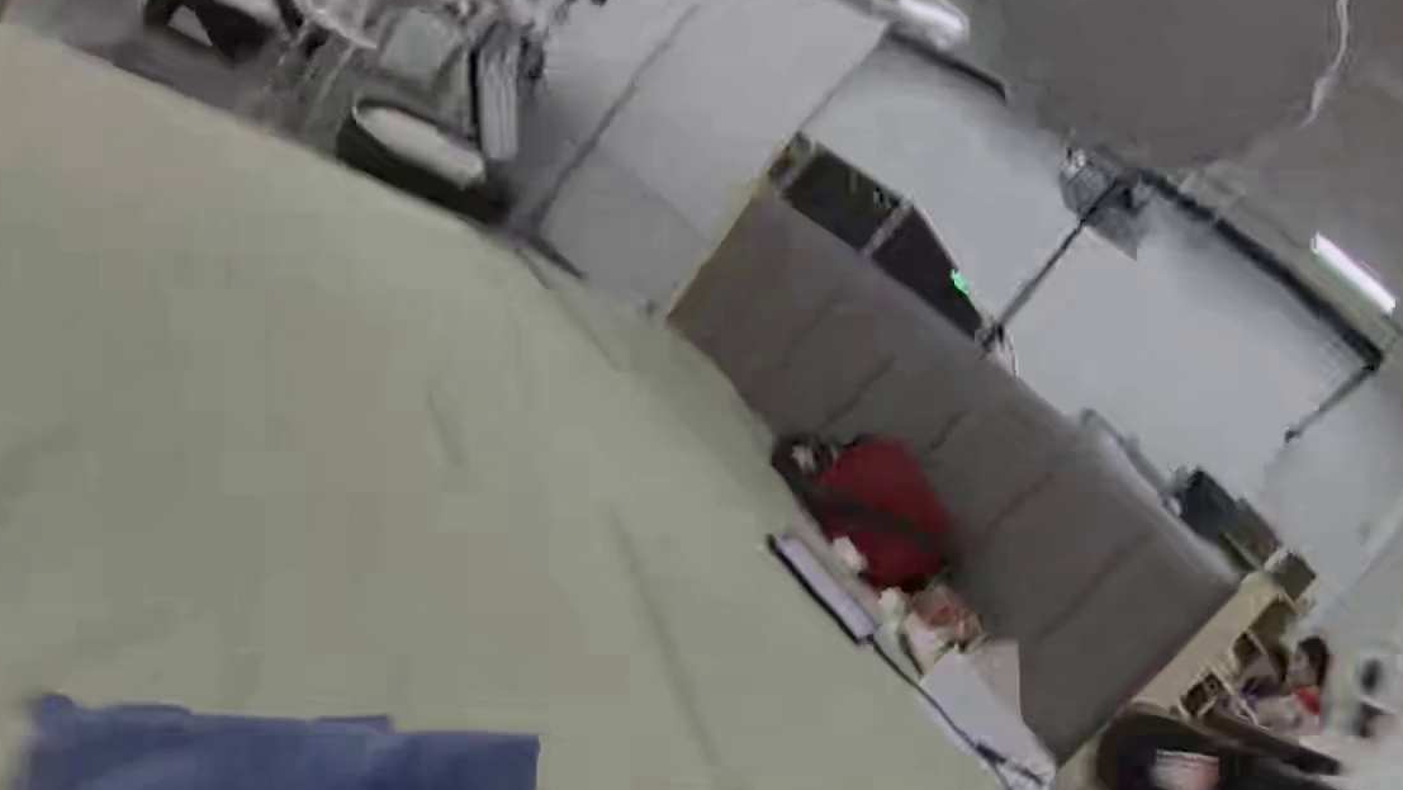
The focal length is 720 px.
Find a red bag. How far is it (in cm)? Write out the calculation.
Pixel: (876, 495)
Edge pixels: (835, 457), (941, 574)
Size in the image = √((941 - 835)² + (574 - 457)²) = 158 px
Physical size ≈ 23.5 cm
Distance from the camera = focal length · physical size / size in the image = 720 · 23.5 / 158 = 107.1 cm
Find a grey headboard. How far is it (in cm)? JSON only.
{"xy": [1070, 556], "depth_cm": 95.2}
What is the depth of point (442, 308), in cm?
75.4
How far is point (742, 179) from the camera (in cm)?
285.2
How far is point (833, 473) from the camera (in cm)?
107.3
